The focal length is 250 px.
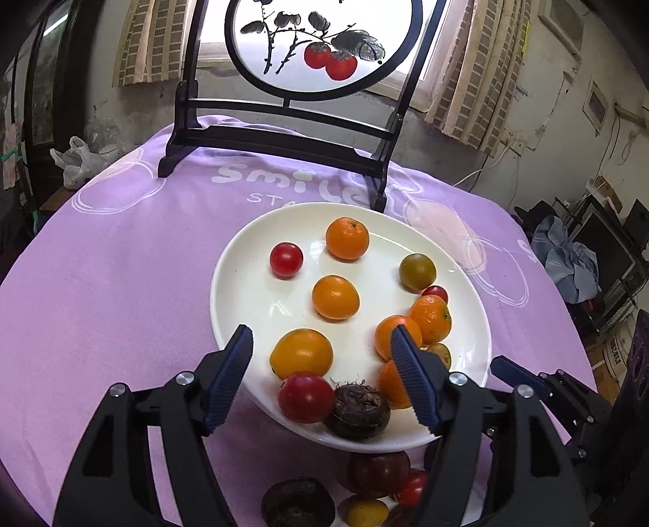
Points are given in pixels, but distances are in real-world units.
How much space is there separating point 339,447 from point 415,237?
0.242m

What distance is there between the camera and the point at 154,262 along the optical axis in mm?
200

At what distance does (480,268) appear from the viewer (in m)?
0.322

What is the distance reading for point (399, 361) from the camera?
0.343 feet

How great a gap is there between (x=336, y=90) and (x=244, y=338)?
1.078 feet

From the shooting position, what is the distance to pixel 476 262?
0.331m

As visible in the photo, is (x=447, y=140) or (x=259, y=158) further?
(x=447, y=140)

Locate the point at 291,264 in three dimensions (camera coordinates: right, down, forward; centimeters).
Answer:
(-2.6, -0.2, 21.5)

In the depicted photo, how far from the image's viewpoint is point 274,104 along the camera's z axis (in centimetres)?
31.6

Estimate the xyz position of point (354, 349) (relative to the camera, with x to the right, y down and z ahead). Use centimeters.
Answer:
(2.7, 6.6, 19.3)

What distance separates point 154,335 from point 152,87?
46.46 inches

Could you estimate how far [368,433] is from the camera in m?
0.121

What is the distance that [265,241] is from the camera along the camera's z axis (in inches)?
9.31

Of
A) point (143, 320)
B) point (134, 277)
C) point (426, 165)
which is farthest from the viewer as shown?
point (426, 165)

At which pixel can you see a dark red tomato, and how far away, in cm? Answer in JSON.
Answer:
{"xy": [377, 472], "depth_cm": 10.5}

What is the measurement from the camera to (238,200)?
0.954ft

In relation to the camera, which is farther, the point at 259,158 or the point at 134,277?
the point at 259,158

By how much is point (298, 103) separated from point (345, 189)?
2.288 ft
